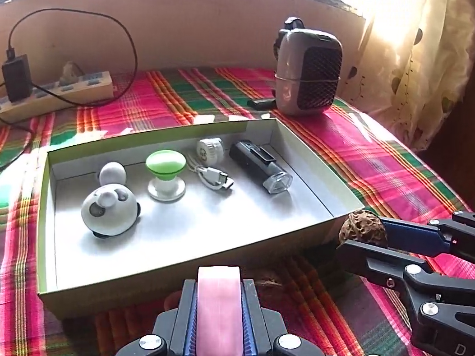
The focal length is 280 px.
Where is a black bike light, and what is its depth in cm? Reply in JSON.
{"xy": [260, 170], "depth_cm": 24.9}
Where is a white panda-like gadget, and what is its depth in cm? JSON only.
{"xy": [110, 211], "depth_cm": 19.6}
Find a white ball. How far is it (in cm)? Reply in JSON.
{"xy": [112, 173], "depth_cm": 21.7}
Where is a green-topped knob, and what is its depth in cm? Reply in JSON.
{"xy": [166, 175], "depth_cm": 21.2}
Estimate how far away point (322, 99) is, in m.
0.37
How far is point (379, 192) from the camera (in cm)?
28.0
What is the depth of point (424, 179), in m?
0.32
